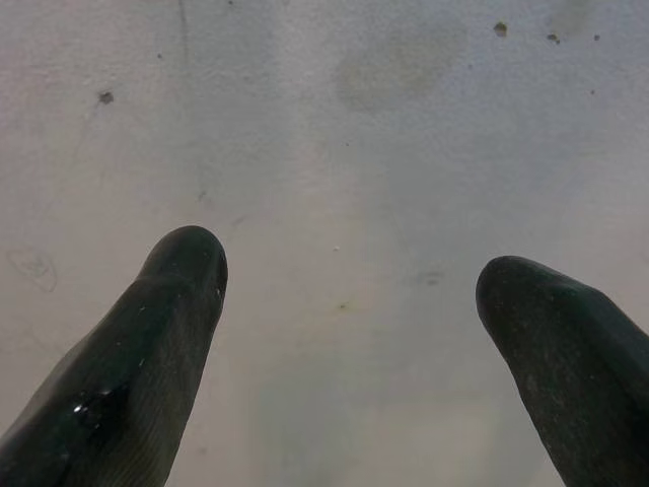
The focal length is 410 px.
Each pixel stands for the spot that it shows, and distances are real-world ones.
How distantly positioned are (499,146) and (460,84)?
5.3 centimetres

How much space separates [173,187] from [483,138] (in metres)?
0.209

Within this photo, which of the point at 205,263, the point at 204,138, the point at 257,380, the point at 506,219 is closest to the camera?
the point at 205,263

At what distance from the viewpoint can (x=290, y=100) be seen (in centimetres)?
25.0

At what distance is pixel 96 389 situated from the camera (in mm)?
56

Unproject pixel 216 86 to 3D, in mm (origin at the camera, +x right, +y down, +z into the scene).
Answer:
(-65, -94, 242)

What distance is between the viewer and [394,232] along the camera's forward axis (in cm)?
30.8

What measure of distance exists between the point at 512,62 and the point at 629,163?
0.123m

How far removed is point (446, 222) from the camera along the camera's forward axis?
0.307 metres

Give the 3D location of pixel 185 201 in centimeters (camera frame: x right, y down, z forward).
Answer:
(-9.7, -3.0, 28.0)

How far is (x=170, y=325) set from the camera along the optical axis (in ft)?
0.222

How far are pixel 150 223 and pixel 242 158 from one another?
83 mm

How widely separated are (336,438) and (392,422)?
0.063 metres

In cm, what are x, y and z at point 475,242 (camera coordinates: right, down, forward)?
(11.5, -0.2, 31.9)

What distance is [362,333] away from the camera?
0.361 m

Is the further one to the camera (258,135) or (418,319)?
(418,319)

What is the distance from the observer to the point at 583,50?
24.8cm

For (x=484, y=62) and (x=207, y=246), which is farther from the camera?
(x=484, y=62)

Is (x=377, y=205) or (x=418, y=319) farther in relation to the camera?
(x=418, y=319)

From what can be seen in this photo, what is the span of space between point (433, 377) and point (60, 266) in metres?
0.334

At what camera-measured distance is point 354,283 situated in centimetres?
33.1

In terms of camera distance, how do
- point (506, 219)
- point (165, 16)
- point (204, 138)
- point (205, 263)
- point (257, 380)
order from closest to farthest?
point (205, 263)
point (165, 16)
point (204, 138)
point (506, 219)
point (257, 380)

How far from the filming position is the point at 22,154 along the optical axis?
0.837 ft
